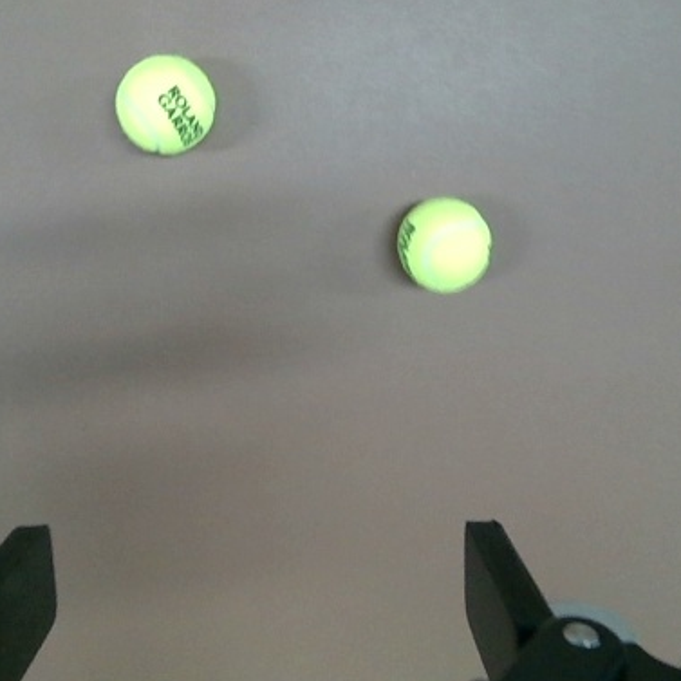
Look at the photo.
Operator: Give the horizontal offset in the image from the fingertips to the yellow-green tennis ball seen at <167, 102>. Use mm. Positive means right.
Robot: -80
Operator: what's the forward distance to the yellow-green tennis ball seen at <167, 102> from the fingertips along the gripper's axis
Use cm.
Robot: 32.8
